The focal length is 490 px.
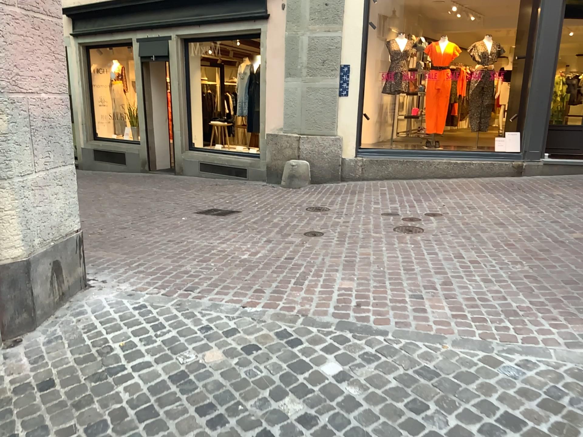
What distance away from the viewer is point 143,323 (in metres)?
2.86

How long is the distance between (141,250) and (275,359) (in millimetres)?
2300

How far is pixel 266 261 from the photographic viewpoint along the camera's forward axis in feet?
13.0

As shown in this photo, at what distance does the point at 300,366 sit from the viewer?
2.38 metres

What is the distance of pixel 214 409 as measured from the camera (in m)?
2.10

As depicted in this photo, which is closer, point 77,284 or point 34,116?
point 34,116

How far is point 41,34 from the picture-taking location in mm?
2768

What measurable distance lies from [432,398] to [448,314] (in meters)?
0.86

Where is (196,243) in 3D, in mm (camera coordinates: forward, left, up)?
(4531, 844, -231)

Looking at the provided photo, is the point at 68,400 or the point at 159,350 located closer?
the point at 68,400

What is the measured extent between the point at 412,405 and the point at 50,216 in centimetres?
230

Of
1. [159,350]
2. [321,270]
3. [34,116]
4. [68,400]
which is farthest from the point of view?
[321,270]

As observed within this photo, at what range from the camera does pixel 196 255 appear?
13.7ft

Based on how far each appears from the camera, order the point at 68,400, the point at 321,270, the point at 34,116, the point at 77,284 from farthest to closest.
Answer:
the point at 321,270, the point at 77,284, the point at 34,116, the point at 68,400

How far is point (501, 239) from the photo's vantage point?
440 cm

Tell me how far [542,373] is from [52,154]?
9.49ft

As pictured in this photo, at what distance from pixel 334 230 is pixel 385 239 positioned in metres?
0.58

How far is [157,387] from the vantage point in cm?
228

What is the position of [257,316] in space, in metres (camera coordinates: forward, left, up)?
(2.92, 0.18, -0.59)

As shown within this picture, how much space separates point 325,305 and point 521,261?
1731 millimetres

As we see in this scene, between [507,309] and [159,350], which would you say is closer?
[159,350]

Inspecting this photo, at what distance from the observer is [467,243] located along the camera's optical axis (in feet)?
14.1

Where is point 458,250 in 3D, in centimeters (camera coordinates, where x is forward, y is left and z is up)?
(411, -144, -27)
